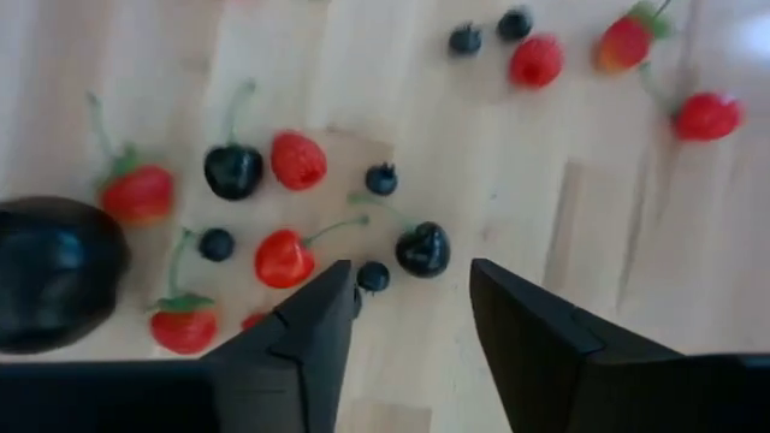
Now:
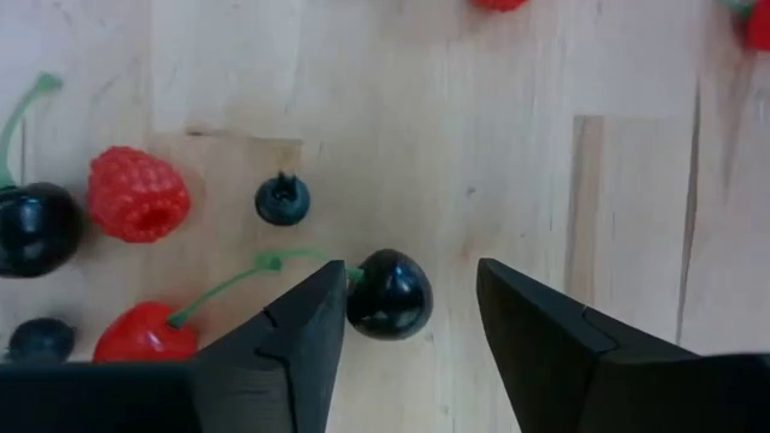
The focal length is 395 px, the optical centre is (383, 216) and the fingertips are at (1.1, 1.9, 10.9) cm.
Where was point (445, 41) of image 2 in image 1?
[490, 101]
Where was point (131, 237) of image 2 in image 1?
[290, 186]
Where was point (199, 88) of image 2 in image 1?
[338, 103]
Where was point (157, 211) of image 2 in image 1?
[310, 173]
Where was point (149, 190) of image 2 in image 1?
[309, 160]
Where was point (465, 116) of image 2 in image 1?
[496, 148]
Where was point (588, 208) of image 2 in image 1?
[567, 221]
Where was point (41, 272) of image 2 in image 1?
[237, 197]
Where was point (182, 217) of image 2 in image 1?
[319, 179]
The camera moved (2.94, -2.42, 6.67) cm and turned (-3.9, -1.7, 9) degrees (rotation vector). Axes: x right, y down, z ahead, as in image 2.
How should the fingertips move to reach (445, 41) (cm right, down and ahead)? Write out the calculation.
Match in image 1: (490, 101)
Lens distortion: small
Corrected for the turn = (490, 101) rotated by (3.9, 1.7, -9) degrees = (483, 53)
Disparity in x = 483 - 445 = 38 px
Pixels from centre = 483 - 383 = 100 px
Depth = (focal length * move right - pixels from centre * move ahead) / disparity = (395 * 2.94 - 100 * 6.67) / 38 = (1161.3 - 667) / 38 = 494.3 / 38 = 13.0 cm
Right of the camera = (x - centre x) * depth / focal length = (445 - 383) * 13.0 / 395 = 2.0 cm
Down from the camera = (y - centre y) * depth / focal length = (41 - 216) * 13.0 / 395 = -5.8 cm
Offset = (right, down, depth) - fingertips = (2.0, -5.8, 13.0) - (1.1, 1.9, 10.9) = (0.9, -7.7, 2.1) cm
Would closing now pinch that exact spot? no
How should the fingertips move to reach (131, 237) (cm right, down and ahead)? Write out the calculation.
Match in image 1: (290, 186)
Lens distortion: small
Corrected for the turn = (290, 186) rotated by (3.9, 1.7, -9) degrees = (296, 173)
Disparity in x = 296 - 131 = 165 px
Pixels from centre = 296 - 383 = -87 px
Depth = (focal length * move right - pixels from centre * move ahead) / disparity = (395 * 2.94 - (-87) * 6.67) / 165 = (1161.3 - (-580.29)) / 165 = 1741.59 / 165 = 10.6 cm
Right of the camera = (x - centre x) * depth / focal length = (131 - 383) * 10.6 / 395 = -6.8 cm
Down from the camera = (y - centre y) * depth / focal length = (237 - 216) * 10.6 / 395 = 0.6 cm
Offset = (right, down, depth) - fingertips = (-6.8, 0.6, 10.6) - (1.1, 1.9, 10.9) = (-7.9, -1.3, -0.3) cm
Would closing now pinch that exact spot? no
